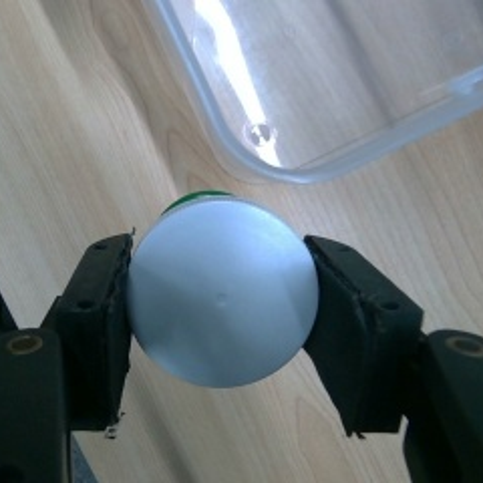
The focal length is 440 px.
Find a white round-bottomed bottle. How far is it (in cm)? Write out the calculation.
Pixel: (220, 292)
Opposite edges: (135, 249), (306, 335)
Size in pixels = √((306 − 135)² + (335 − 249)²) = 191 px
Real size ≈ 3.9 cm
Distance = focal length × real size ÷ size in pixels = 440 × 3.9 ÷ 191 = 9.0 cm
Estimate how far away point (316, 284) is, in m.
0.090
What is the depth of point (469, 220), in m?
0.251
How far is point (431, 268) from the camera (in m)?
0.254
